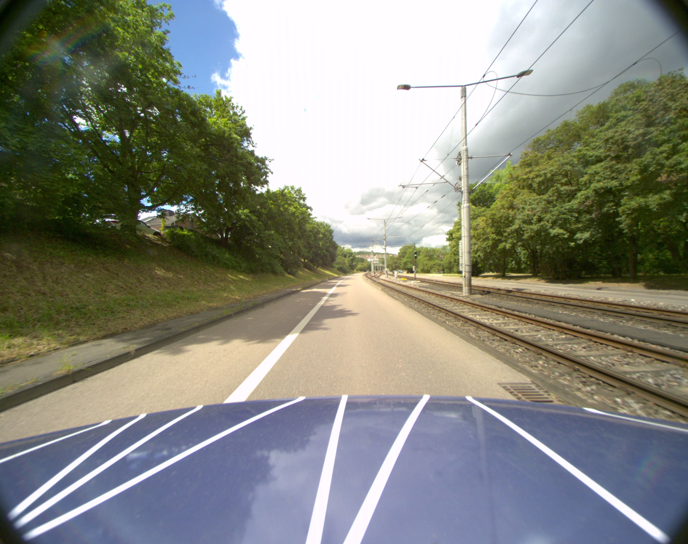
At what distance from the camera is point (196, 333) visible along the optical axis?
662cm

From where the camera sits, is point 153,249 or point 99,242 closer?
point 99,242

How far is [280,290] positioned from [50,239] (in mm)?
12439

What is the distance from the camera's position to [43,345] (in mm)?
4991

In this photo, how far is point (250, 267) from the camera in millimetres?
22055

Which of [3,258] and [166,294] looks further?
[166,294]

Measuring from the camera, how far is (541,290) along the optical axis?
15.2 metres

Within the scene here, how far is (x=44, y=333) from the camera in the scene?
547cm

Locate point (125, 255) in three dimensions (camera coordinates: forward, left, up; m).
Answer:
(12.09, 11.02, 0.96)

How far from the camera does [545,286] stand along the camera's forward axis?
18591mm

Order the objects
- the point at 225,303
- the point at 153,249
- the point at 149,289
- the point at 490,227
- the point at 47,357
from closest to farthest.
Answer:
1. the point at 47,357
2. the point at 149,289
3. the point at 225,303
4. the point at 153,249
5. the point at 490,227

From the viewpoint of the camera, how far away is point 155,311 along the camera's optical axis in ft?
27.8

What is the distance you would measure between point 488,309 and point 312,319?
22.4ft

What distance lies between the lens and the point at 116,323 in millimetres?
6825

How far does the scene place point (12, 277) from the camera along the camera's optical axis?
6800mm

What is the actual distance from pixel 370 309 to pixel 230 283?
35.0 ft

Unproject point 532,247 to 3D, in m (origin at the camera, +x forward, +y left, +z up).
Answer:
(20.51, -15.89, 2.28)

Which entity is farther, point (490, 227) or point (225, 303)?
point (490, 227)

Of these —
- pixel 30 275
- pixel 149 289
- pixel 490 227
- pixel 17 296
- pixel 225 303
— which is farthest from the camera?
pixel 490 227

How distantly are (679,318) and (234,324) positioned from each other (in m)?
12.8

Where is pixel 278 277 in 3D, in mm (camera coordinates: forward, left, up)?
(26303, 7315, -358)

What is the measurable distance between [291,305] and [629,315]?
12604 millimetres

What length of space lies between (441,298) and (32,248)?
1680 cm
